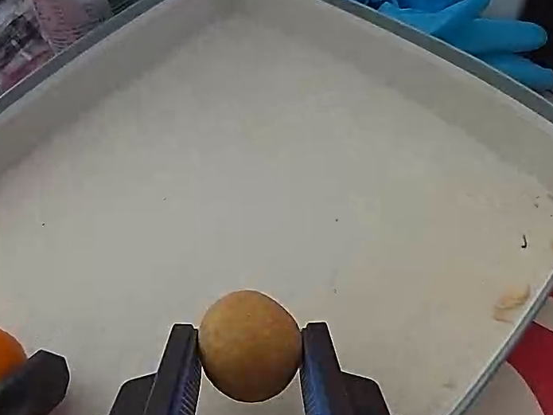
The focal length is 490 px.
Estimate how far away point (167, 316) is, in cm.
16.0
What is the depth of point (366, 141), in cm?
18.8
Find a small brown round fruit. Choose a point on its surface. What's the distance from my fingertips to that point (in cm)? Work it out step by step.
Where the fingertips would meet: pixel (254, 347), depth ≈ 12.9 cm
Small brown round fruit: pixel (251, 341), depth ≈ 10.6 cm
Ahead = object depth − fingertip depth = 10.6 − 12.9 = -2.3 cm
Right of the fingertips ≈ -0.1 cm
Down from the fingertips ≈ -0.8 cm
Distance = √(ahead² + right² + down²) = √((-2.3)² + (-0.1)² + (-0.8)²) = 2.4 cm
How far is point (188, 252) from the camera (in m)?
0.173
